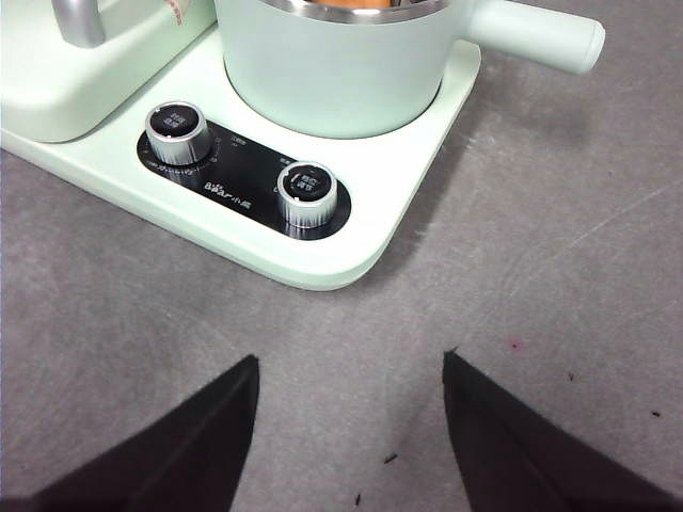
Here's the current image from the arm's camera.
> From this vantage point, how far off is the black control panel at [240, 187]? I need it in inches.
It's roughly 11.1 inches from the lens.
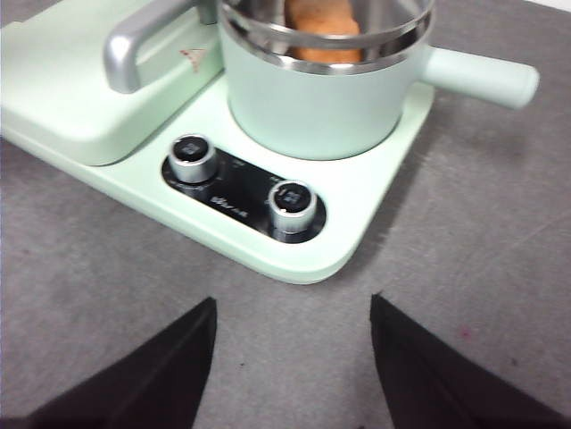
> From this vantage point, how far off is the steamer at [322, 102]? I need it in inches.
It's roughly 10.9 inches from the lens.
